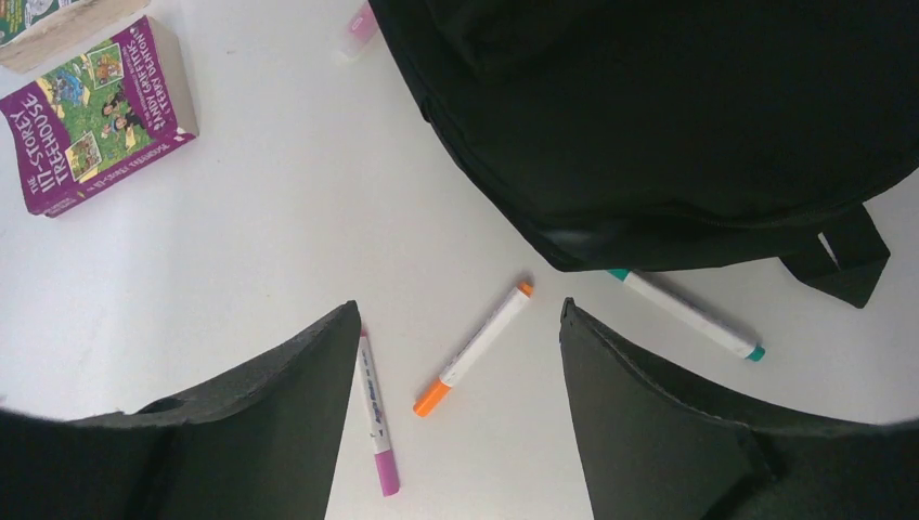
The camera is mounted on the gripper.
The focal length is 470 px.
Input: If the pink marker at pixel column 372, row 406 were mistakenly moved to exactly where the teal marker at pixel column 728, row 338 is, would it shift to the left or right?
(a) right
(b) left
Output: (a) right
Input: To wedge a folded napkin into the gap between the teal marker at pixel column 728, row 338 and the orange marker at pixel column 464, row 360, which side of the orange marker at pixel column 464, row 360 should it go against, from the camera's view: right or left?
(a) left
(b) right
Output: (b) right
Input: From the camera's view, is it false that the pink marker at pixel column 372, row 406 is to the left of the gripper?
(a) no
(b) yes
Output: (a) no
